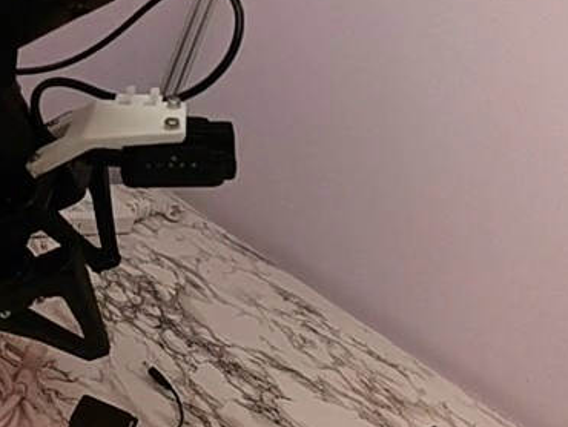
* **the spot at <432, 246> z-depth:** 76 cm
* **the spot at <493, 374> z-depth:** 71 cm
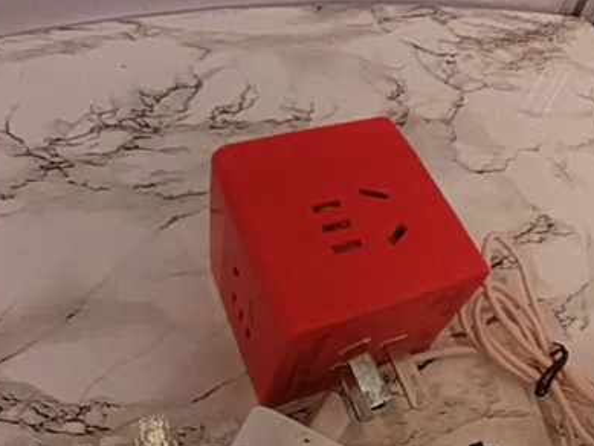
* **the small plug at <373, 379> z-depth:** 14 cm
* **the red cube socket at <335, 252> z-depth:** 13 cm
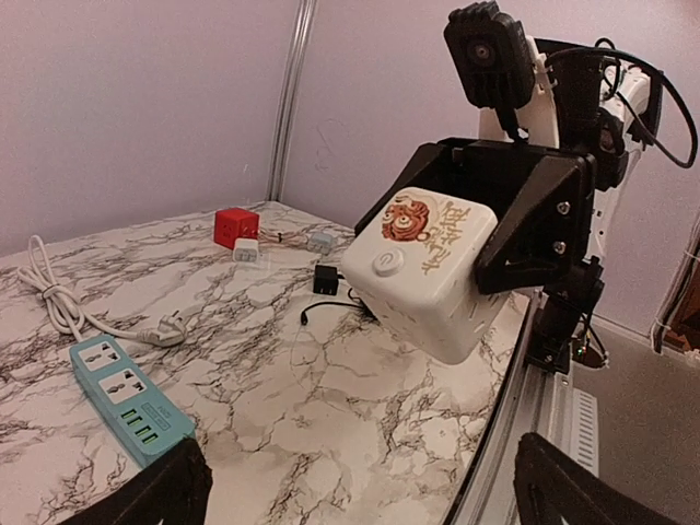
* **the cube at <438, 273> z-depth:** 14 cm
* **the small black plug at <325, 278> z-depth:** 54 cm
